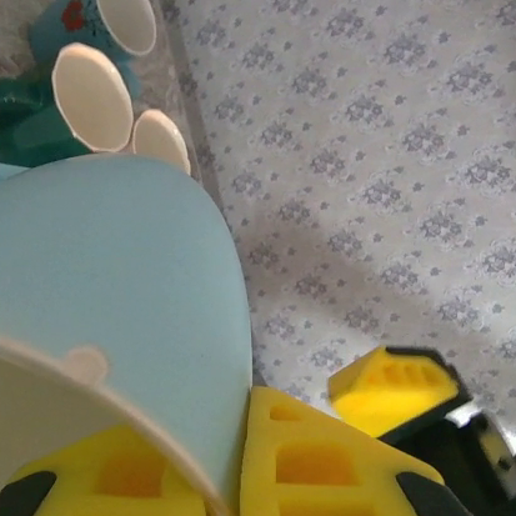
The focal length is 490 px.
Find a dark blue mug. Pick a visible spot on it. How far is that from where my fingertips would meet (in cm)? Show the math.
Where the fingertips would meet: at (224, 422), depth ≈ 9.3 cm
Dark blue mug: at (104, 13), depth ≈ 42.8 cm
Forward = object depth - fingertip depth = 42.8 - 9.3 = 33.5 cm
Right of the fingertips ≈ -10.0 cm
Down from the fingertips ≈ -23.2 cm
Distance = √(forward² + right² + down²) = √(33.5² + (-10.0)² + (-23.2)²) = 42.0 cm
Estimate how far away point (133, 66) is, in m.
0.61
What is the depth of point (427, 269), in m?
0.66
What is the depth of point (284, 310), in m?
0.77
